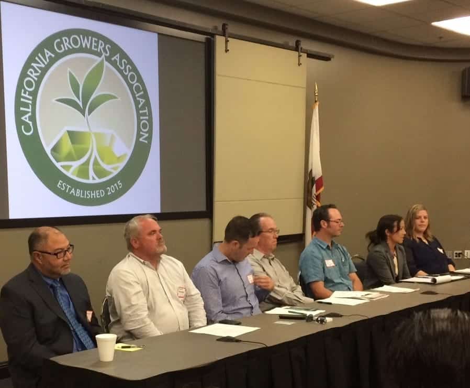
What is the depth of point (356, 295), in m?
3.945
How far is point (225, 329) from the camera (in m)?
2.980
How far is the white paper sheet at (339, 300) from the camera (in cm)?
373.3
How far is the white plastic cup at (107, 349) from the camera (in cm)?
245.7
